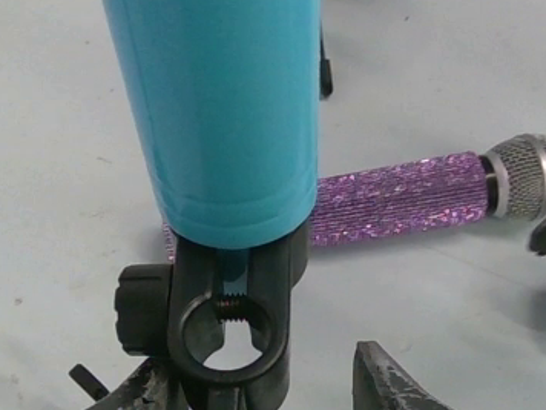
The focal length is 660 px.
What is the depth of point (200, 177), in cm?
11.0
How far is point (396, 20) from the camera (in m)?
0.47
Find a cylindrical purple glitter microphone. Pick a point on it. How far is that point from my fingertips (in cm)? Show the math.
Where the fingertips would meet: at (275, 357), depth ≈ 14.9 cm
Cylindrical purple glitter microphone: at (419, 195), depth ≈ 36.8 cm
Forward = object depth - fingertip depth = 36.8 - 14.9 = 21.9 cm
Right of the fingertips ≈ 7.8 cm
Down from the fingertips ≈ -6.2 cm
Total distance = √(forward² + right² + down²) = √(21.9² + 7.8² + (-6.2)²) = 24.1 cm
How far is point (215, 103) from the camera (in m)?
0.10
